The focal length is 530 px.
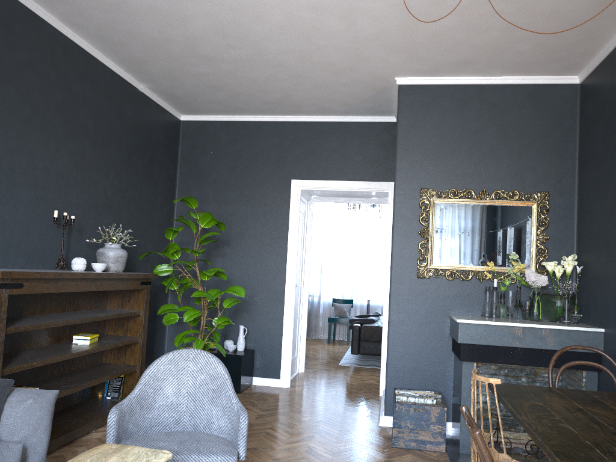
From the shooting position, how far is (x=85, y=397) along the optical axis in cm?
444

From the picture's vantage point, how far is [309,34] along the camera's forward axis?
12.9ft

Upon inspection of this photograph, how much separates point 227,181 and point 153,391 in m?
3.67

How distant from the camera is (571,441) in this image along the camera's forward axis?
1816mm

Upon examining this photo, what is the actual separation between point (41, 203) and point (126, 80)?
166cm

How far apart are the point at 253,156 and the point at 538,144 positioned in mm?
3007

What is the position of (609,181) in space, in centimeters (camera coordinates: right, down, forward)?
(212, -41, 376)

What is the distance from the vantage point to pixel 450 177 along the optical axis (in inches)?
180

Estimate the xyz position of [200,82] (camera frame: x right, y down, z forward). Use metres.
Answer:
(-1.03, -1.49, 5.08)

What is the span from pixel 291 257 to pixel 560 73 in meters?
3.12

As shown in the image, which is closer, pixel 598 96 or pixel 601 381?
pixel 601 381

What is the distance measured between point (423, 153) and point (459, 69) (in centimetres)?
74

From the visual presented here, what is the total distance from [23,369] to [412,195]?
3.19 meters

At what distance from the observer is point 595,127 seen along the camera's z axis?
160 inches

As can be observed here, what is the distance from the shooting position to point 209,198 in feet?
20.0

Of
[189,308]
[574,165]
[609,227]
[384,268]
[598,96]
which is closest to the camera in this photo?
[609,227]

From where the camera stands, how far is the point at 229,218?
6.05 meters

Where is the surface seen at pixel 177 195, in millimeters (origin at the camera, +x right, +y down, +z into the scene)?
(-1506, -506, 6170)

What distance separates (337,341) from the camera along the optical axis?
997cm

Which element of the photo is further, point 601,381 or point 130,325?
point 130,325

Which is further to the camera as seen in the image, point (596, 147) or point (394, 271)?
point (394, 271)

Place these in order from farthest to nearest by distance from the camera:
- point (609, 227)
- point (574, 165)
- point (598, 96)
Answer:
point (574, 165)
point (598, 96)
point (609, 227)

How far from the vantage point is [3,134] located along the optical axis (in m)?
3.46
